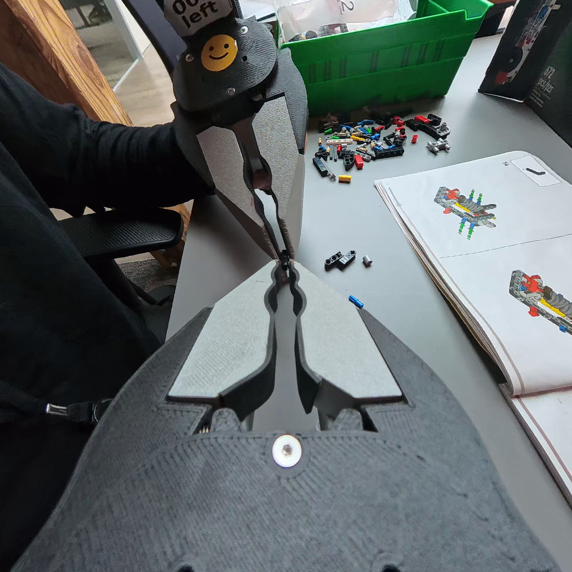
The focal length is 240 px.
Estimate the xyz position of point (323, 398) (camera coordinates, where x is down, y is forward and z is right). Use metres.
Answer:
(0.033, 0.069, 0.011)

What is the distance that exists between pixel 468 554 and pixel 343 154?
0.390 m

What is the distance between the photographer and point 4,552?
16.2cm

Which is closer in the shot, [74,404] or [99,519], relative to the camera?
[99,519]

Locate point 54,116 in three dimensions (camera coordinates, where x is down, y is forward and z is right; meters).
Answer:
(-0.189, 0.267, -0.258)

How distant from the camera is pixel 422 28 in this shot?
327 millimetres

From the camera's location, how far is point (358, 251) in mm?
262

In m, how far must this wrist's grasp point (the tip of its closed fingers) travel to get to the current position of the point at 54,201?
0.332

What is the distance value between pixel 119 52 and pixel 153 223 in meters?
4.757

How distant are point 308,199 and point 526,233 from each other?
0.233 m

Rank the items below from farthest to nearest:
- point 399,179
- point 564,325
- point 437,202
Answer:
1. point 399,179
2. point 437,202
3. point 564,325

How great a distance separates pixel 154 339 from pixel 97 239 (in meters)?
0.162

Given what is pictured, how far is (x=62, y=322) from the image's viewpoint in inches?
8.64

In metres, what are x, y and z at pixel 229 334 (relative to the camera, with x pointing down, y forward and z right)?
(0.017, 0.083, -0.020)

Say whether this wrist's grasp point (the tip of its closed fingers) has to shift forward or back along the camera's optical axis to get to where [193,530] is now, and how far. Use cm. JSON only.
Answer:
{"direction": "back", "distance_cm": 11.3}

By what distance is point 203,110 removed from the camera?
0.159 meters

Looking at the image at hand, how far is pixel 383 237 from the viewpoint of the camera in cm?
26.8

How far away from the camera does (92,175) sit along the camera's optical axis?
0.986 feet

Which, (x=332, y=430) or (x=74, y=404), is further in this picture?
(x=74, y=404)

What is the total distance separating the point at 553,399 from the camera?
0.168 m

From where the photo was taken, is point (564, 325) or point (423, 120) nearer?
point (564, 325)

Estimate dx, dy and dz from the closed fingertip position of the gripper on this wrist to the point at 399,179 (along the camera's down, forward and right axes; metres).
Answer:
(-0.124, 0.158, 0.148)

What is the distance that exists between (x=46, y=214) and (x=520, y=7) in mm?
634

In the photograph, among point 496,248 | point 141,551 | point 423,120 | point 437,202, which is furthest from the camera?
point 423,120

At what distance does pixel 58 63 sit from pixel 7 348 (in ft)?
2.468

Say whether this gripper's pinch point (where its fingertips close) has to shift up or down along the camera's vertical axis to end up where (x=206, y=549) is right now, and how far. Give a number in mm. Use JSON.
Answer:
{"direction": "down", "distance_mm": 56}

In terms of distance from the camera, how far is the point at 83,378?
0.223 m
